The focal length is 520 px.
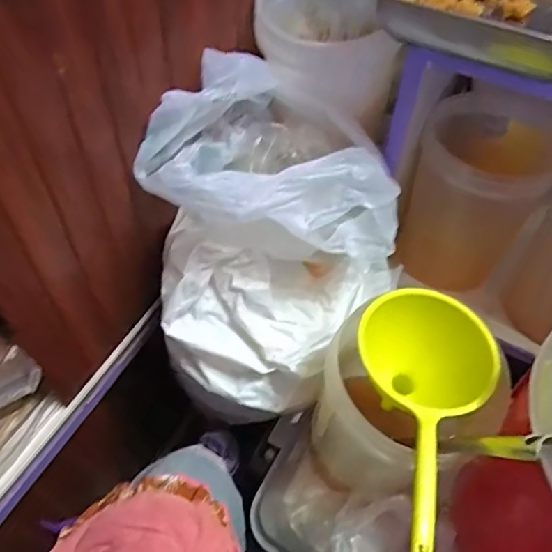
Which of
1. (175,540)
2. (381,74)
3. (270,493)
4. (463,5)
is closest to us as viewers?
(175,540)

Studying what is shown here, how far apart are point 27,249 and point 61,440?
23.2cm

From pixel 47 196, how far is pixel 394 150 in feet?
1.145

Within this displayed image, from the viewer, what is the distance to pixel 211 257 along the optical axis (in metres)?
0.535

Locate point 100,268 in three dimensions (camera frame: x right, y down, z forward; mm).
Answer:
(-176, -7, 522)

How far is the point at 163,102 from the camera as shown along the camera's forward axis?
48.4 cm

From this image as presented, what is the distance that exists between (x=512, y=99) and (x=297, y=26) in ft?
0.973

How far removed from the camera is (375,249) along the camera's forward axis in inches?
20.80

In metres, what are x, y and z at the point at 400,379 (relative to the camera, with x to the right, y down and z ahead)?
(0.129, 0.107, 0.541)

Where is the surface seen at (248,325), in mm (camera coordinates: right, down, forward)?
(-30, 54, 564)

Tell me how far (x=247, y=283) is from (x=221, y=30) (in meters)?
0.263

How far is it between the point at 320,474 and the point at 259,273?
0.251 metres

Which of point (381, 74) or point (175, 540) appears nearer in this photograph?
point (175, 540)

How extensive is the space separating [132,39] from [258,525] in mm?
549

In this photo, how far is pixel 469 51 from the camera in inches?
17.94

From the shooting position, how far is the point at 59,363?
53.8 cm

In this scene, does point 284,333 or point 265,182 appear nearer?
point 265,182

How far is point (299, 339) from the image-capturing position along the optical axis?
22.71 inches

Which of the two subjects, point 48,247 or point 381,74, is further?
point 381,74

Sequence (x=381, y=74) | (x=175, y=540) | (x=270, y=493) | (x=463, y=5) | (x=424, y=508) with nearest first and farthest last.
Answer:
(x=424, y=508), (x=175, y=540), (x=463, y=5), (x=381, y=74), (x=270, y=493)

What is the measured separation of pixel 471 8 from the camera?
0.482 m

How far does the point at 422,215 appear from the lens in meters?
0.756

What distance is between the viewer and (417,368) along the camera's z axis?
53.8cm
